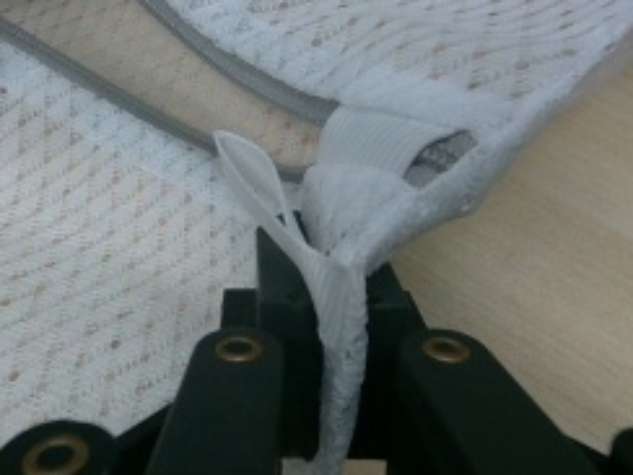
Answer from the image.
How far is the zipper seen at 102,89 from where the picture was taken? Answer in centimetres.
Around 14.6 centimetres.
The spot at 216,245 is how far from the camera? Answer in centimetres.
Around 13.0 centimetres.
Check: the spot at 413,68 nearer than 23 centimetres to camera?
Yes.
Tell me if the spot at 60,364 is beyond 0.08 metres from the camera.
Yes.
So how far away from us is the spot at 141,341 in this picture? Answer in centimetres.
Around 11.6 centimetres.
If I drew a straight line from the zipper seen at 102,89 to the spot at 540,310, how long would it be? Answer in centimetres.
Around 12.1 centimetres.
